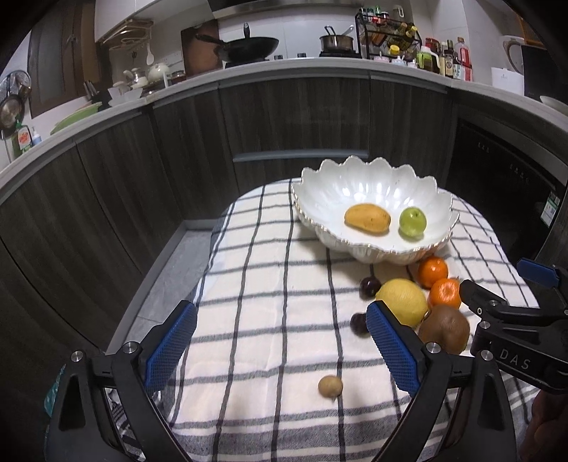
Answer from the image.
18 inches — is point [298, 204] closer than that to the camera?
yes
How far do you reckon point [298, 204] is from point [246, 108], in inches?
26.6 inches
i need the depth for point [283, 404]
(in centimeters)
16.6 centimeters
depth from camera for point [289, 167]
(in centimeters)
90.6 centimeters
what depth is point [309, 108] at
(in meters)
0.727 meters
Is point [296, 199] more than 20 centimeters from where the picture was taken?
yes
